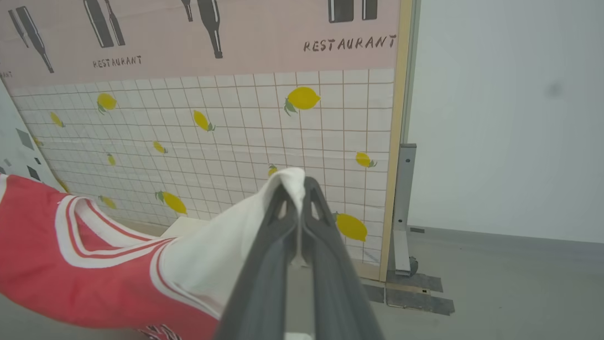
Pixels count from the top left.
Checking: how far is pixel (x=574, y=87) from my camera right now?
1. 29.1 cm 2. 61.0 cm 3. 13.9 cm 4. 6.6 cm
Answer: 2.
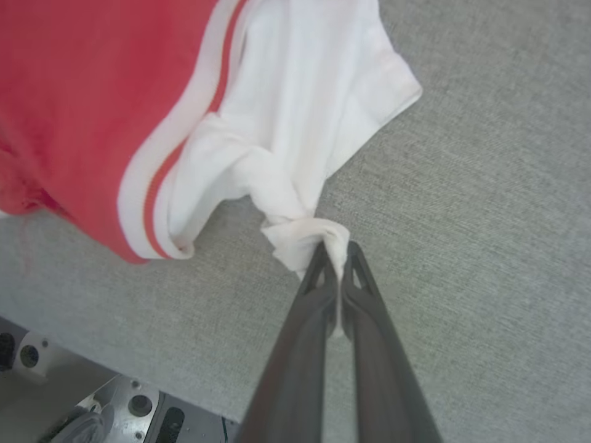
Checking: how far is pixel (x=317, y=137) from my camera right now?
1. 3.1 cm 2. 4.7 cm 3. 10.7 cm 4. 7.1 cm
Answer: 3.
